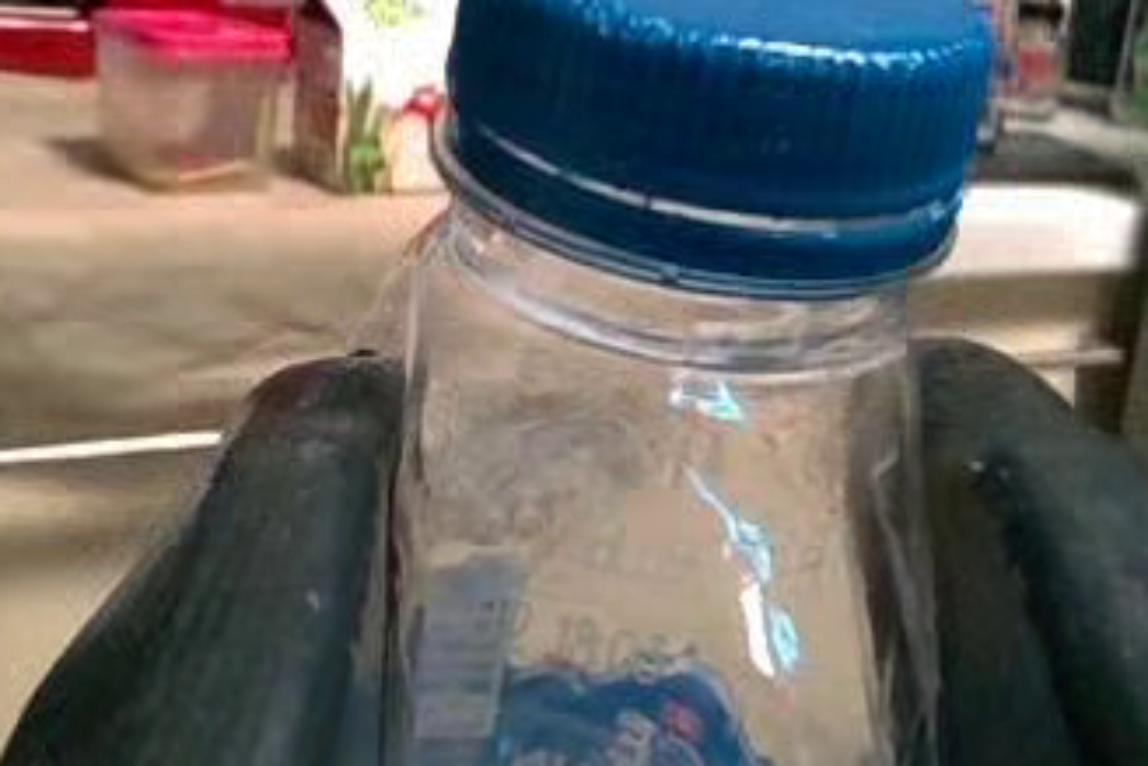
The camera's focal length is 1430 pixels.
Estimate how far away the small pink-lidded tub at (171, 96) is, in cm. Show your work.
True span ≈ 7.3 cm
Edges: (99, 96), (278, 96)
Span in pixels = 278 - 99 = 179 px
Distance from the camera = focal length × true span / span in pixels = 1430 × 7.3 / 179 = 58.3 cm
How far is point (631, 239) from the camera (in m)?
0.07
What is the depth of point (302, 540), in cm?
7.3
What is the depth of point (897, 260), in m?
0.08
